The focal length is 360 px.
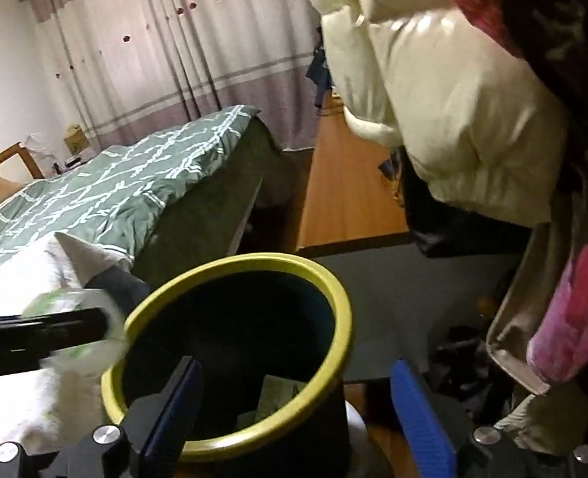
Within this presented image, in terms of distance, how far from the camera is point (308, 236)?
0.648m

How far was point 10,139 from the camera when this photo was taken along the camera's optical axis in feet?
7.750

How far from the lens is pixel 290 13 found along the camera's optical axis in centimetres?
239.3

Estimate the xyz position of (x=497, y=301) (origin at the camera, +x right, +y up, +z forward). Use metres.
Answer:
(0.261, -0.074, 0.407)

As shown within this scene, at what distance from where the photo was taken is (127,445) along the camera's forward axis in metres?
0.067

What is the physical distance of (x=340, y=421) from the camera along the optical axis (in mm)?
326

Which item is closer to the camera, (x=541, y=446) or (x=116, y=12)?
(x=541, y=446)

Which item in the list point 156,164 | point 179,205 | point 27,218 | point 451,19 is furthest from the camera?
point 27,218

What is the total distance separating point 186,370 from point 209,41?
301.9 centimetres

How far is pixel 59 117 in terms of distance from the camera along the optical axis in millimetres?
2934

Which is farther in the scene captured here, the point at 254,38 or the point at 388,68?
the point at 254,38

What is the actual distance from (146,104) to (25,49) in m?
1.526

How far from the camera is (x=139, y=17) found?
245.3 centimetres

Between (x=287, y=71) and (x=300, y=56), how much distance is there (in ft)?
0.512

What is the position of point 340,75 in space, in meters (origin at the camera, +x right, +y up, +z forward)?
(0.043, 0.154, 0.315)

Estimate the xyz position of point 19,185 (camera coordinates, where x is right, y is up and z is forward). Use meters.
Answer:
(-2.133, 0.475, 2.215)

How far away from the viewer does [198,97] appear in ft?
9.175

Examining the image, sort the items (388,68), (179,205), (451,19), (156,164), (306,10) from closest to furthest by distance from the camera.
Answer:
(451,19) < (388,68) < (179,205) < (156,164) < (306,10)

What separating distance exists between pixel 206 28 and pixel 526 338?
301.2cm

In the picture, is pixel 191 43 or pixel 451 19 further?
pixel 191 43

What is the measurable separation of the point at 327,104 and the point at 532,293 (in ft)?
4.982

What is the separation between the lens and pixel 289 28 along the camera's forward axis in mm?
2453

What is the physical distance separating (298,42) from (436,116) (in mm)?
2738
